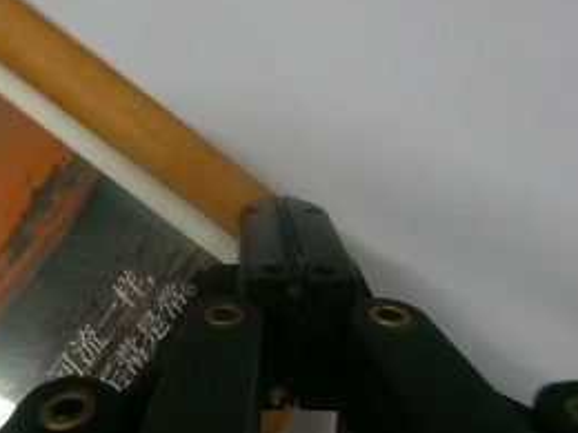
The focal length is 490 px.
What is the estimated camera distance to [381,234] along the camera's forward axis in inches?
5.96

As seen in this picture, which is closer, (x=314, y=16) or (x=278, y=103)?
(x=278, y=103)

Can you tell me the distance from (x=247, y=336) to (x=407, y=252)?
91 mm

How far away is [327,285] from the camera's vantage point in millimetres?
79

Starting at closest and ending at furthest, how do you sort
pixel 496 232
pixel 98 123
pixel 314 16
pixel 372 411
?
1. pixel 372 411
2. pixel 98 123
3. pixel 496 232
4. pixel 314 16

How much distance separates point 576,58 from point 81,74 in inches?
6.55

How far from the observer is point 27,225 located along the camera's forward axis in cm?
12.6

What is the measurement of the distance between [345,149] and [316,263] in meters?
0.090

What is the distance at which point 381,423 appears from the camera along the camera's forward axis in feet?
0.207

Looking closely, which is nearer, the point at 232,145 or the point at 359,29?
the point at 232,145

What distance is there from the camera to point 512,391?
0.130m

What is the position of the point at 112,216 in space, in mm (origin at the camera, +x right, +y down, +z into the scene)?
(-51, 0, 134)

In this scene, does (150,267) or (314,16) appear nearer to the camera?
(150,267)

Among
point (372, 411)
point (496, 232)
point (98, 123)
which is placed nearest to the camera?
point (372, 411)

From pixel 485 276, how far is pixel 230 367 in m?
0.104

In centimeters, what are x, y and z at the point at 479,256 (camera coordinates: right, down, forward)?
(5.4, 1.2, 14.7)

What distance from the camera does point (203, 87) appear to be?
0.598 feet

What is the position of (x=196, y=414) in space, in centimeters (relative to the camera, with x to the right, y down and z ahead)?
(-1.0, 2.2, 5.3)

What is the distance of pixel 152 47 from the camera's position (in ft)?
0.636

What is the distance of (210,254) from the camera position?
0.139 m

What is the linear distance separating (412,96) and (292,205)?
0.087 m

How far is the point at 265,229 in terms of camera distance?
9.5 centimetres

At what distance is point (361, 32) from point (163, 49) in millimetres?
79
